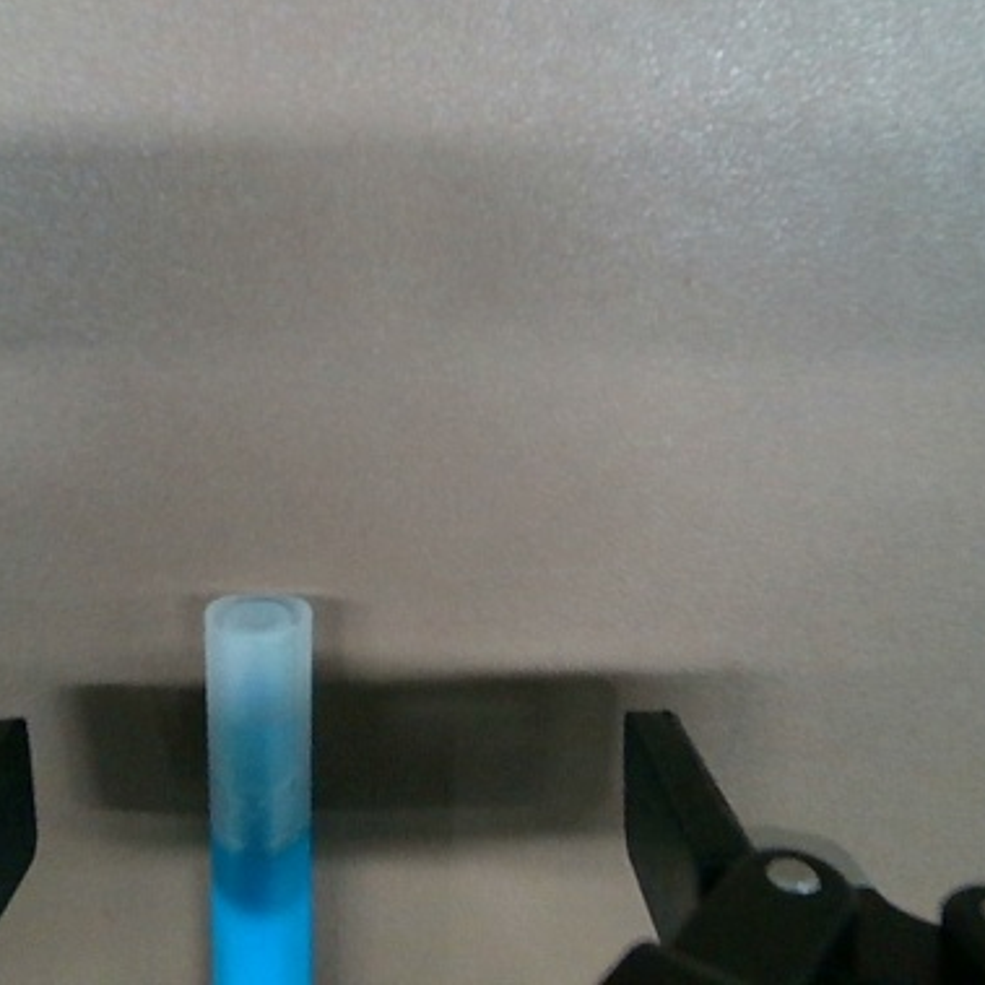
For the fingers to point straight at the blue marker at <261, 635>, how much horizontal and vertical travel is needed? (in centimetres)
Roughly 0.9 cm to the left and 2.3 cm up.
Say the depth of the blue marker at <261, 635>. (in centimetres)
Roughly 14.5 cm from the viewpoint.
